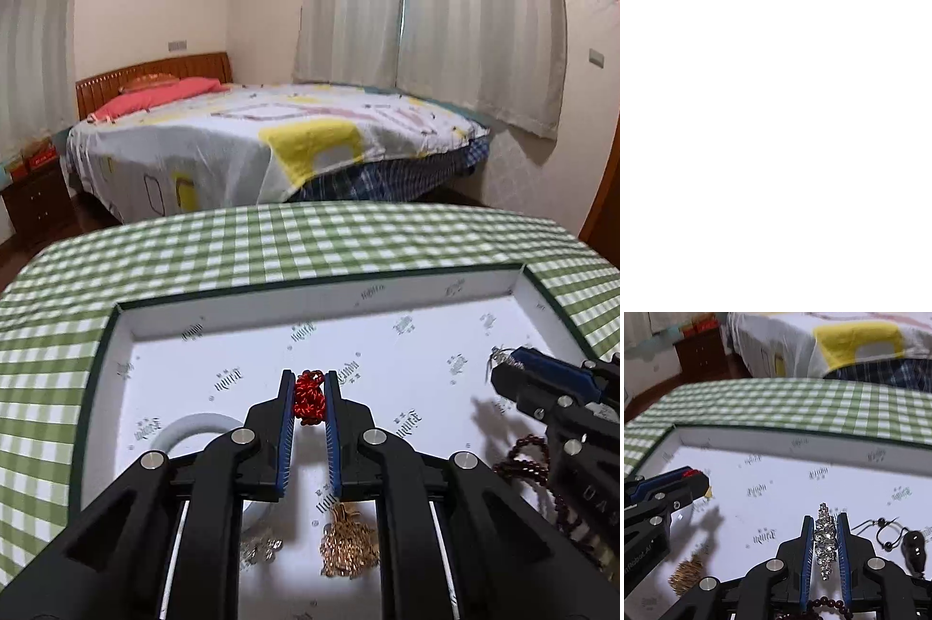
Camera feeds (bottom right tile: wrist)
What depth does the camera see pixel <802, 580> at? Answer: 0.072 m.
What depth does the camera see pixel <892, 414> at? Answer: 0.271 m.
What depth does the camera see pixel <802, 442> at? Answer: 0.207 m.
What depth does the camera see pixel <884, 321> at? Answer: 0.396 m.
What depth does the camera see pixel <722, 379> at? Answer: 1.856 m.
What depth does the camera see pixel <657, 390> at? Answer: 2.178 m.
